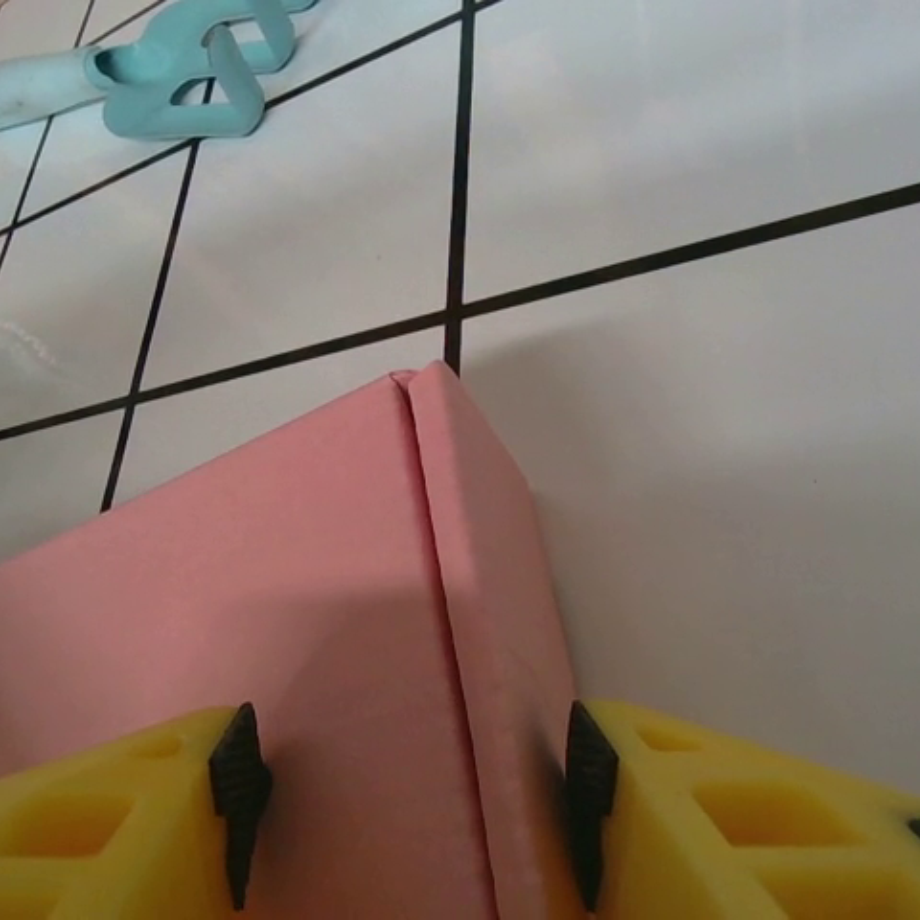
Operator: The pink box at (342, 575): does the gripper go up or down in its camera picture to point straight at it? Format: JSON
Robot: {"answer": "up"}
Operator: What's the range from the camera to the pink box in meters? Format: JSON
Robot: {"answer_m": 0.100}
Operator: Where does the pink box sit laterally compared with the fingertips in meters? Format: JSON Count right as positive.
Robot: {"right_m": -0.009}
